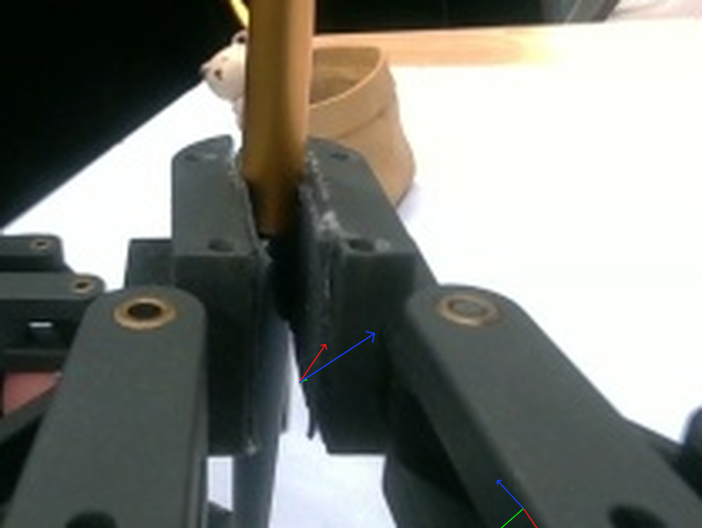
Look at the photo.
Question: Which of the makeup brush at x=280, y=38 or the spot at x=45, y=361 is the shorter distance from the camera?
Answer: The makeup brush at x=280, y=38.

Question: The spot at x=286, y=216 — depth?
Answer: 102 mm.

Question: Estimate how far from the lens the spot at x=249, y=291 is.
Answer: 81 mm.

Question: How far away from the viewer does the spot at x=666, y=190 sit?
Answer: 342 mm.

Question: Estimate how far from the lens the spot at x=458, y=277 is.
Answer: 328 mm.

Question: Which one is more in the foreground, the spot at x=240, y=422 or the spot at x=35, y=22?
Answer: The spot at x=240, y=422.

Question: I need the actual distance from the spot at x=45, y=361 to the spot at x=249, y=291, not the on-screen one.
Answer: 82 mm.

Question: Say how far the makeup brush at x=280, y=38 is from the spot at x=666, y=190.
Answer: 287 mm.

